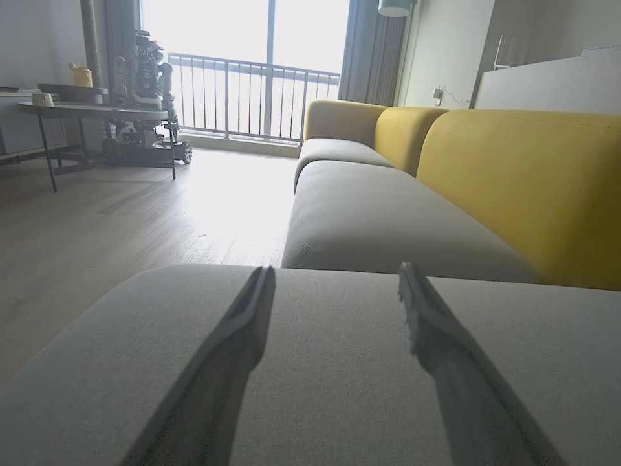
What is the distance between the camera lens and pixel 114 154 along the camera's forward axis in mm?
2627

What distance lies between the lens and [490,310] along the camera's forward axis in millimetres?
400

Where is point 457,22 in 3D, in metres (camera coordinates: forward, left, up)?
(2.010, -0.957, 1.371)

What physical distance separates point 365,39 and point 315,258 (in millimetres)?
3465

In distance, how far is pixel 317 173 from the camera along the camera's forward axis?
129.4cm

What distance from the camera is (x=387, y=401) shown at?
0.260m

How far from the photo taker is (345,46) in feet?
11.126

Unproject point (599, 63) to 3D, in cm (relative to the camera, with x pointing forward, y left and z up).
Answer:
(93.1, -92.6, 55.0)

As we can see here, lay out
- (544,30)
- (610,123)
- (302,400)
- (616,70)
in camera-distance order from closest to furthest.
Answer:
(302,400), (610,123), (616,70), (544,30)

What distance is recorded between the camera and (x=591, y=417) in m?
0.246

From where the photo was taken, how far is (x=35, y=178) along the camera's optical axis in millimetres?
2095

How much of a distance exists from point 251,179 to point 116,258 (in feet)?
4.900

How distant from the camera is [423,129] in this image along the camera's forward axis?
1686 millimetres

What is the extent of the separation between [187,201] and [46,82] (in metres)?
1.806

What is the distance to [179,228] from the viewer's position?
5.110 feet

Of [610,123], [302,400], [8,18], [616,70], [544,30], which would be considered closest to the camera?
[302,400]

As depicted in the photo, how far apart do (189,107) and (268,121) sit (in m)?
0.916

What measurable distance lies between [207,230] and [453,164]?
113.9 centimetres

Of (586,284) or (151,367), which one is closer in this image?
(151,367)

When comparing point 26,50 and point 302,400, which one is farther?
point 26,50

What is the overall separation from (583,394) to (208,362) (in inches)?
14.51

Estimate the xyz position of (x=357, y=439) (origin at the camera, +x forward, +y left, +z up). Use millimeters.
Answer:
(230, -35, -157)

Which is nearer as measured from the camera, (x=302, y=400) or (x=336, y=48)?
(x=302, y=400)
